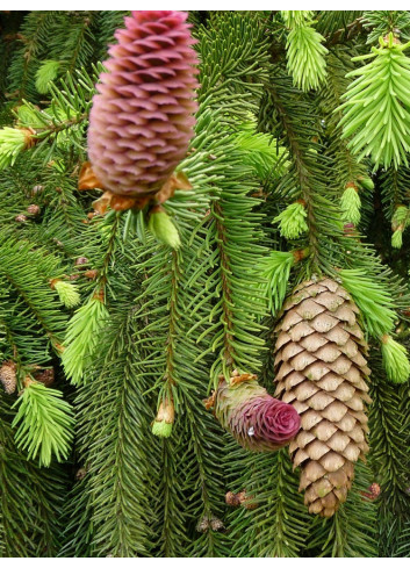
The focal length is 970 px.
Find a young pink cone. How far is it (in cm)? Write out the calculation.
Position in the image: (144, 103)
Opposite edges: (126, 194), (163, 11)
Size in pixels = √((163 − 126)² + (194 − 11)²) = 187 px
Physical size ≈ 6.2 cm
Depth = focal length × physical size / size in pixels = 970 × 6.2 / 187 = 32.2 cm
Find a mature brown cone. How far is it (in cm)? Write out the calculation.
Position in the image: (324, 389)
Opposite edges: (317, 280), (331, 515)
Size in pixels = √((331 − 317)² + (515 − 280)²) = 235 px
Physical size ≈ 10.1 cm
Depth = focal length × physical size / size in pixels = 970 × 10.1 / 235 = 41.7 cm
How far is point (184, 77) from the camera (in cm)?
32.4
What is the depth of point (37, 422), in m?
0.437
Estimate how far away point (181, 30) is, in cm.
32.4
